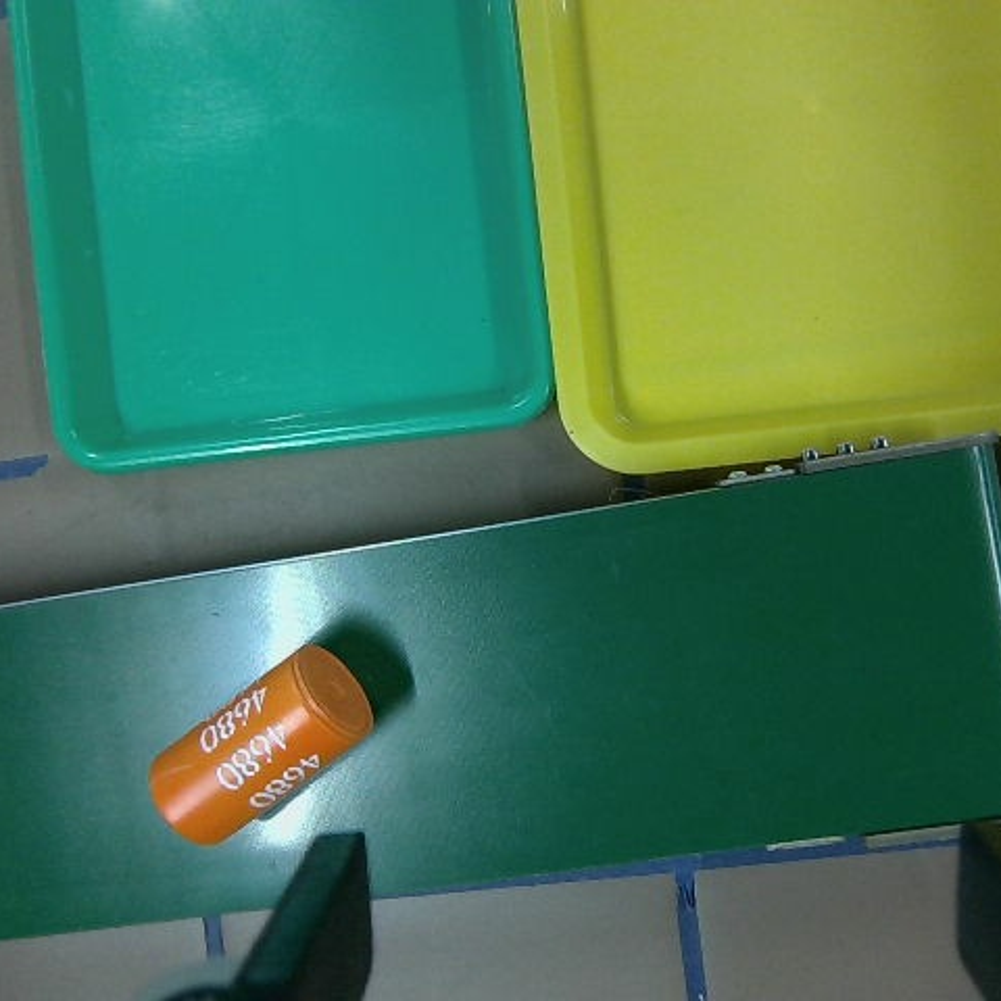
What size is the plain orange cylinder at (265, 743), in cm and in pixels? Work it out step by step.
True span ≈ 9.8 cm
Opposite edges: (168, 819), (353, 676)
Span in the image = sqrt((353 - 168)^2 + (819 - 676)^2) = 234 px
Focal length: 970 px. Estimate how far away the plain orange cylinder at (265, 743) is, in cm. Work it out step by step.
Distance = focal length * true span / span in the image = 970 * 9.8 / 234 = 40.6 cm
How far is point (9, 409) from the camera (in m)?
0.504
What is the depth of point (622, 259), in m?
0.471
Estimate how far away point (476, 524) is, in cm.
48.3
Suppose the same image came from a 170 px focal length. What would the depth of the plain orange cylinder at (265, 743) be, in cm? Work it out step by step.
Distance = focal length * true span / span in the image = 170 * 9.8 / 234 = 7.1 cm
